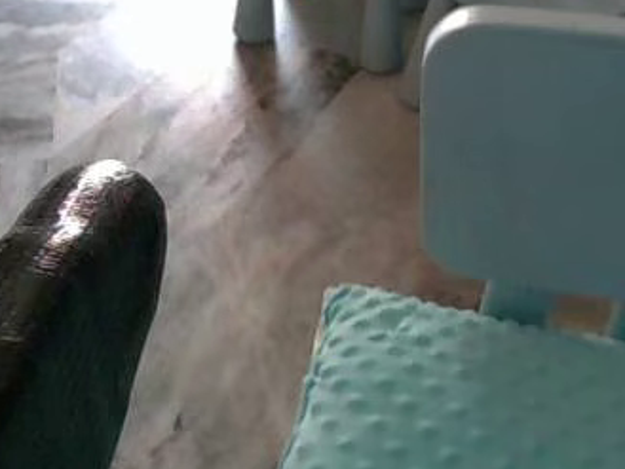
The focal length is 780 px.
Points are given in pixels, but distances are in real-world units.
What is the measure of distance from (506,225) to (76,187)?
0.431m

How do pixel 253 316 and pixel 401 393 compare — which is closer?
pixel 401 393

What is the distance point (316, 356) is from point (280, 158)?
0.811 metres

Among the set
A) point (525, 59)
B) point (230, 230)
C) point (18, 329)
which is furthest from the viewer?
point (230, 230)

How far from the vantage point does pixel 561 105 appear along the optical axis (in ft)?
1.416

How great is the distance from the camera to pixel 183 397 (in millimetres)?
1011

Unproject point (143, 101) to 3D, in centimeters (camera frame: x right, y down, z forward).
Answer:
(-30.7, -24.3, 140.9)

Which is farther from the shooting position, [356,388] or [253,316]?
[253,316]

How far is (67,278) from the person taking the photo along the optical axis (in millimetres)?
76

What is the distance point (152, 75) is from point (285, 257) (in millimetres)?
521

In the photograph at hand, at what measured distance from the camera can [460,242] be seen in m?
0.512

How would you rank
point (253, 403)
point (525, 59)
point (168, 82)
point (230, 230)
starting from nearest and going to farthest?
1. point (525, 59)
2. point (253, 403)
3. point (230, 230)
4. point (168, 82)

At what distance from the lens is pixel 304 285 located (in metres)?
1.131

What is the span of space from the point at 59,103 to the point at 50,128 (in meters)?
0.069

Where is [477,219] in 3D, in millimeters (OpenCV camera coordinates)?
(107, -10, 497)

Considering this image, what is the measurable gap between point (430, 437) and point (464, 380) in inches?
1.73

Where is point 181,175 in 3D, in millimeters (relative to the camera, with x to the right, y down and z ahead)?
(-214, -98, 1279)

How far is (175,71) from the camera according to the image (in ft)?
4.825

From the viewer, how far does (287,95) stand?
143.0 cm

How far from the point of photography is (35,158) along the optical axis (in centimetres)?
129.8

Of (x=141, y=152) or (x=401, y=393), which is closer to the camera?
(x=401, y=393)

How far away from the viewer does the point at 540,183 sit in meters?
0.468

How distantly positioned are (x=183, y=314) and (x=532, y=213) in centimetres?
69.8
